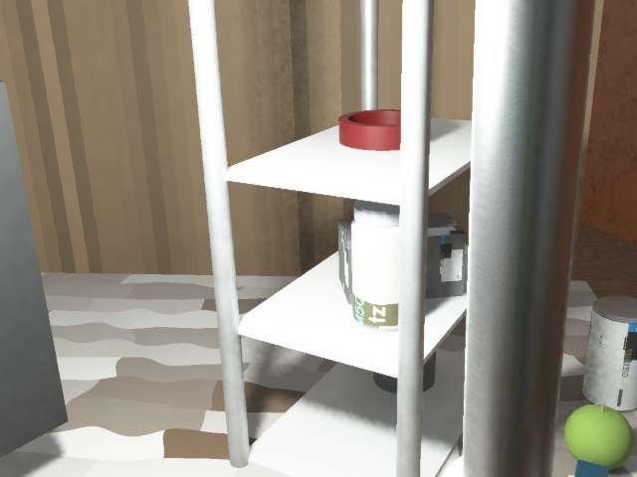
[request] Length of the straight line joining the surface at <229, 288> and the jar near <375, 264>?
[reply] The actual distance between the surface at <229, 288> and the jar near <375, 264> is close to 5.5 inches.
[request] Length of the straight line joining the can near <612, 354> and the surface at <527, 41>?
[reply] The actual distance between the can near <612, 354> and the surface at <527, 41> is close to 22.8 inches.
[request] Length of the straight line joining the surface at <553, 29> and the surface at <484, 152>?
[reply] The actual distance between the surface at <553, 29> and the surface at <484, 152> is close to 2.4 inches.
